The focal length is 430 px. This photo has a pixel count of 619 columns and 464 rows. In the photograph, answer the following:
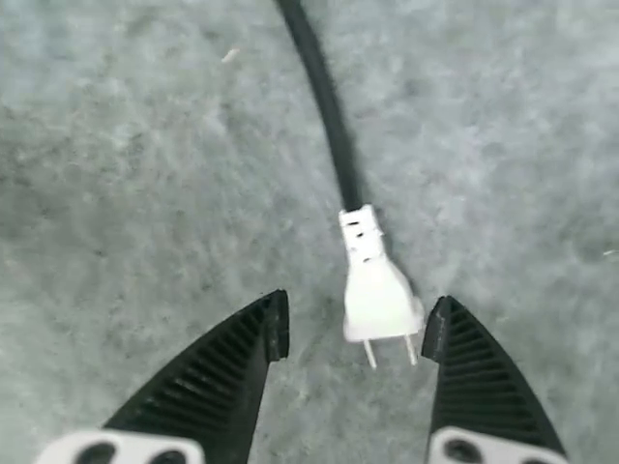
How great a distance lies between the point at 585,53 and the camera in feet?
0.344

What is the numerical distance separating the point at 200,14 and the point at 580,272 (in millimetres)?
127

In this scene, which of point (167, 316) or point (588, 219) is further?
point (167, 316)

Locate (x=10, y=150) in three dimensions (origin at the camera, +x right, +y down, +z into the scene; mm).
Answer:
(-95, -25, 134)

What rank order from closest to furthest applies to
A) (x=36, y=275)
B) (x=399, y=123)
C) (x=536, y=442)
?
1. (x=536, y=442)
2. (x=399, y=123)
3. (x=36, y=275)

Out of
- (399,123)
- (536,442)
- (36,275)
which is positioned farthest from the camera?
(36,275)

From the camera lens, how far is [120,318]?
0.155 m

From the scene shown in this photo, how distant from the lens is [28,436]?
18.9cm

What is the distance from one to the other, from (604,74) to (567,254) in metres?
0.049

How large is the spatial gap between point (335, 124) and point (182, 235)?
0.197 feet

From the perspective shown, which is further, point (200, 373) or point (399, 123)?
point (399, 123)

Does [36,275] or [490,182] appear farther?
[36,275]

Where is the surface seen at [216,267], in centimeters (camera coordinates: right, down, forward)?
(-3.4, 1.1, 14.2)

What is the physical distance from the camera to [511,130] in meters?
0.114

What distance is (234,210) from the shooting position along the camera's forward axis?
0.133 meters

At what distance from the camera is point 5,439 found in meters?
0.192

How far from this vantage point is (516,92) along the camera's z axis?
0.110 meters

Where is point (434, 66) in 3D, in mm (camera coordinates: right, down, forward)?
(29, -42, 110)

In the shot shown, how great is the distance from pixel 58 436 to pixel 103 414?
3.1cm

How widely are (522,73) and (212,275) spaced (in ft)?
0.350

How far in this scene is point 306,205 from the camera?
130 millimetres

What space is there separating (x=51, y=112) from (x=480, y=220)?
12.8 cm

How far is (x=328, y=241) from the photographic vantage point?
13.3cm
